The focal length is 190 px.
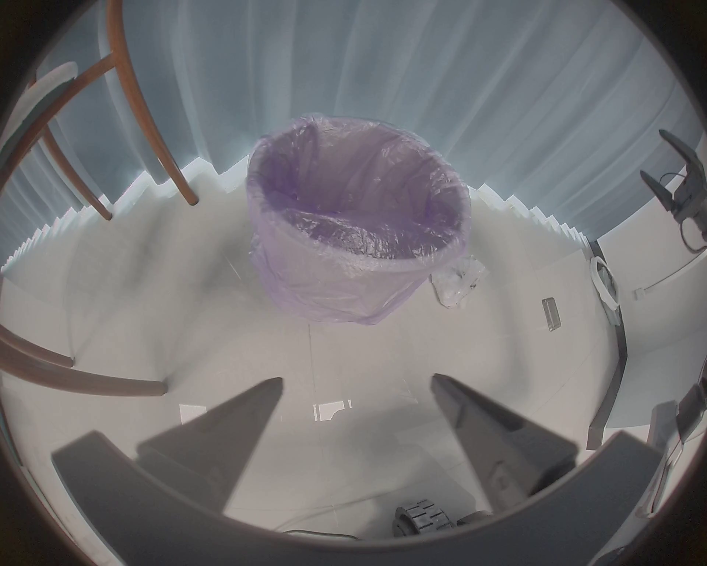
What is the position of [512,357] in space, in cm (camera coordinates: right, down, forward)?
(42.3, 19.7, 39.7)

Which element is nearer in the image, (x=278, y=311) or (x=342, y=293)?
(x=342, y=293)

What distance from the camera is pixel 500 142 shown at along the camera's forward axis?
16.12 inches

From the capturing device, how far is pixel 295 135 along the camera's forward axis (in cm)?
18.8

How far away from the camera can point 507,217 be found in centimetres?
63.4

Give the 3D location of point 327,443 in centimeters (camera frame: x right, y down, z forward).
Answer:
(-4.5, 27.6, 27.1)

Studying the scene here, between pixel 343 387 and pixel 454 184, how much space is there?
354 millimetres

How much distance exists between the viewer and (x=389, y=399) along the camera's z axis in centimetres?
31.9

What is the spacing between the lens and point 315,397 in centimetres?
30.0

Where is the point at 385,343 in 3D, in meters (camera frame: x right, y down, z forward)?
(0.062, 0.117, 0.360)

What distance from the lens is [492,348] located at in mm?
398

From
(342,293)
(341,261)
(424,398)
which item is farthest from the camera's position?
(424,398)

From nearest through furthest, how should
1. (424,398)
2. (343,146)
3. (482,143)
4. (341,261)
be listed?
(341,261) < (343,146) < (424,398) < (482,143)

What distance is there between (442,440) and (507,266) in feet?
1.761

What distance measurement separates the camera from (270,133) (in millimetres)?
164

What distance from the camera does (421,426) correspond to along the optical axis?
1.006 feet

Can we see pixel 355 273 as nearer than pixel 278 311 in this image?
Yes

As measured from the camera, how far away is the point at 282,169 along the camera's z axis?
186mm

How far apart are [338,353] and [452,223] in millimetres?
278

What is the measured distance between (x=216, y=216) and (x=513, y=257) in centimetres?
90.5

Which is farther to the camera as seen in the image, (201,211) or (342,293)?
(201,211)

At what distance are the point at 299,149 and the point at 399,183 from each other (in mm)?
154

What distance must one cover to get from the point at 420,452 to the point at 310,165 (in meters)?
0.525
